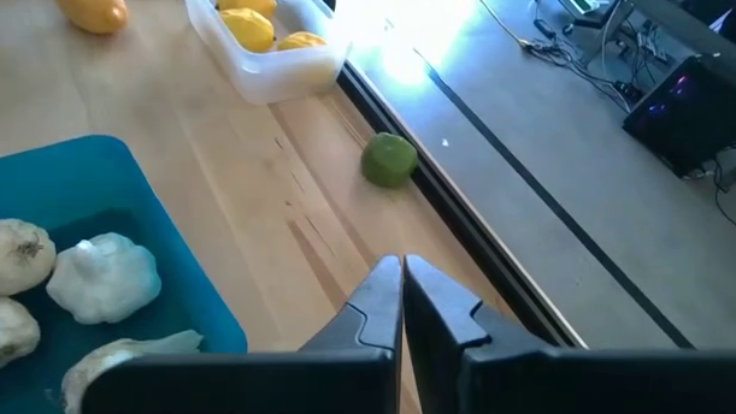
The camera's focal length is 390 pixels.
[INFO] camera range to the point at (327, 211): 34.9 centimetres
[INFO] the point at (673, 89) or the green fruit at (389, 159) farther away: the point at (673, 89)
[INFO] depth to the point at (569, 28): 297.2 centimetres
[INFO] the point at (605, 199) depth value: 192.1 centimetres
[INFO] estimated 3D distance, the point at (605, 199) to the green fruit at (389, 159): 194.6 centimetres
